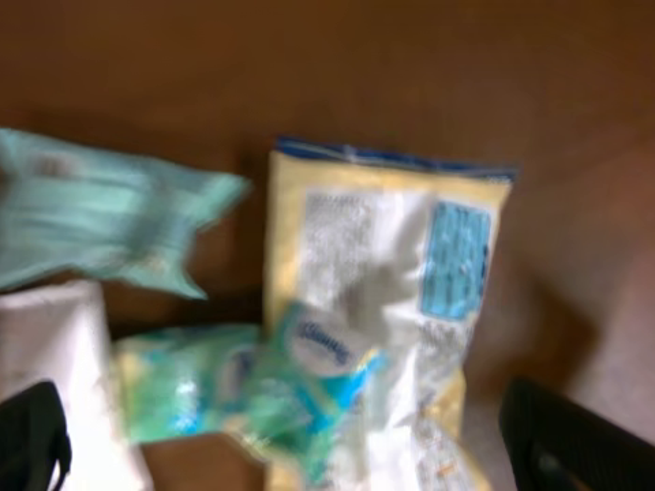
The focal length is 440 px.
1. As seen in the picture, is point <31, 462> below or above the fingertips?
below
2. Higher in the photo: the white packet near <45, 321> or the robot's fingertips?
the white packet near <45, 321>
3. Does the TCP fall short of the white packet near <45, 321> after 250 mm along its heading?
no
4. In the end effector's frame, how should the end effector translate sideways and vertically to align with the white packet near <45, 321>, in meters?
left 0.114, down 0.053
